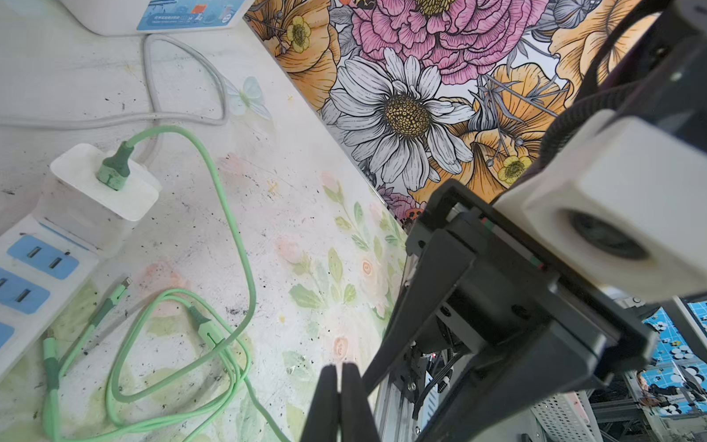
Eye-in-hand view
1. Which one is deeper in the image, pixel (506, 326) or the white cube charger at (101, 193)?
The white cube charger at (101, 193).
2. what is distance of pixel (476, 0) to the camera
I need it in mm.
526 mm.
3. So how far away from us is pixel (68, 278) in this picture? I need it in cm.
19.8 cm.
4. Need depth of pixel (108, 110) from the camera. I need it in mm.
296 mm.
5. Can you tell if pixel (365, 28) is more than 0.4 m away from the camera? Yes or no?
Yes.
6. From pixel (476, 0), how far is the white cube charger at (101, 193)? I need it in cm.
61.7 cm.
